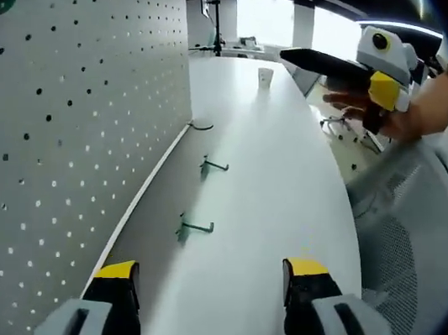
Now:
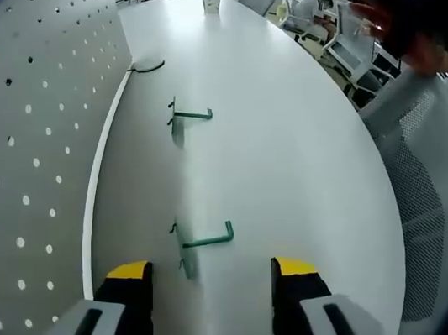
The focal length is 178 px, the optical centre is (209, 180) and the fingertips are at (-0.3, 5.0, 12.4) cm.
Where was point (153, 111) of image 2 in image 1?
[195, 158]
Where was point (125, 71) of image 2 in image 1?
[185, 124]
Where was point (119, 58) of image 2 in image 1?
[183, 107]
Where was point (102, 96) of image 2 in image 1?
[162, 135]
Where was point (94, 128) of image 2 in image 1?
[149, 160]
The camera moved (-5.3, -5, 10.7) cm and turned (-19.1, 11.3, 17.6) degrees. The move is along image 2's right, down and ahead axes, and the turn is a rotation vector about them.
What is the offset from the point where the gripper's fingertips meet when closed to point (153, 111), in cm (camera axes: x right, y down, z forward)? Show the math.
In image 1: (195, 158)
Lens distortion: too large to triangulate
Estimated depth ~ 18.7 cm
Right of the camera ~ -6.5 cm
Down from the camera ~ -7.9 cm
Offset = (right, down, depth) - fingertips = (-6.5, -7.9, 18.7) - (-0.3, 5.0, 12.4) = (-6.2, -12.9, 6.3) cm
Would the fingertips close on that exact spot? no
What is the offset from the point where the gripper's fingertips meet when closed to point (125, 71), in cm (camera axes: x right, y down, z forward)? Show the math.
In image 1: (185, 124)
Lens distortion: too large to triangulate
Estimated depth ~ 21.6 cm
Right of the camera ~ -13.0 cm
Down from the camera ~ -16.8 cm
Offset = (right, down, depth) - fingertips = (-13.0, -16.8, 21.6) - (-0.3, 5.0, 12.4) = (-12.7, -21.8, 9.2) cm
Would the fingertips close on that exact spot? no
